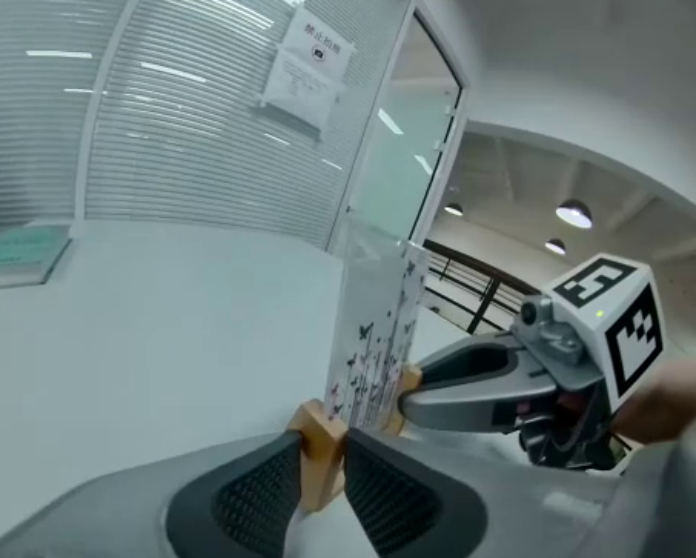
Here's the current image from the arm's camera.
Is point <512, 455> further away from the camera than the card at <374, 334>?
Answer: Yes
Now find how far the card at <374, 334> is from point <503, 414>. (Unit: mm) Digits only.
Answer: 99
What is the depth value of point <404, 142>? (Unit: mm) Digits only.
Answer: 1530
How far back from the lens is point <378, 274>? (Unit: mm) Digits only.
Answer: 116
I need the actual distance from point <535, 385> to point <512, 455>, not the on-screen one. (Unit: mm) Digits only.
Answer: 173
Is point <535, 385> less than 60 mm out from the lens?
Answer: No
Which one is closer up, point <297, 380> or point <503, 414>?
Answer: point <503, 414>
